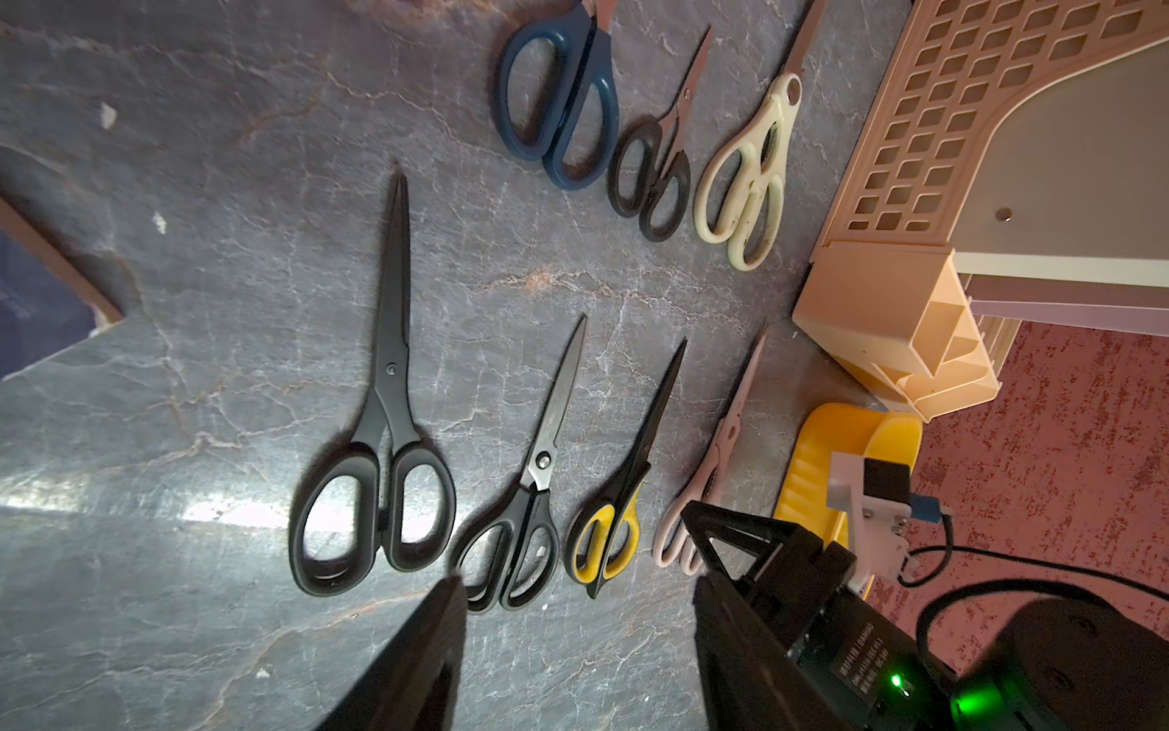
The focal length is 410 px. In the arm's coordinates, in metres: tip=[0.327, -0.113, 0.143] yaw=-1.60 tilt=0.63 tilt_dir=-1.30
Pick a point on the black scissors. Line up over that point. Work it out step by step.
Black scissors: at (521, 513)
Spot straight below the gripper: (423, 405)
Gap right in the image ≈ 0.044 m
Gap up in the image ≈ -0.070 m
Image right, in the arm's axes = (cos(yaw), sin(yaw)) = (cos(-1.60), sin(-1.60)) = (-0.029, -1.000)
Image up, in the arm's axes = (-sin(yaw), cos(yaw)) = (1.000, -0.029)
Move = gap right × image right + gap up × image up = 0.044 × (-0.029, -1.000) + (-0.070) × (1.000, -0.029) = (-0.071, -0.042) m
Target = tip + move = (0.327, -0.113) + (-0.071, -0.042) = (0.256, -0.155) m
Length of the move = √((-0.071)² + (-0.042)²) = 0.082 m
Lined up before moving (within 0.02 m)? 0.082 ≥ 0.02, so no
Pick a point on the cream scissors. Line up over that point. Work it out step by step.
Cream scissors: at (761, 143)
Spot straight below the gripper: (423, 405)
Gap right in the image ≈ 0.227 m
Gap up in the image ≈ 0.127 m
Image right, in the arm's axes = (cos(yaw), sin(yaw)) = (cos(-1.60), sin(-1.60)) = (-0.029, -1.000)
Image up, in the arm's axes = (-sin(yaw), cos(yaw)) = (1.000, -0.029)
Move = gap right × image right + gap up × image up = 0.227 × (-0.029, -1.000) + 0.127 × (1.000, -0.029) = (0.120, -0.231) m
Target = tip + move = (0.327, -0.113) + (0.120, -0.231) = (0.447, -0.344) m
Length of the move = √(0.120² + (-0.231)²) = 0.260 m
Lined up before moving (within 0.02 m)? 0.260 ≥ 0.02, so no
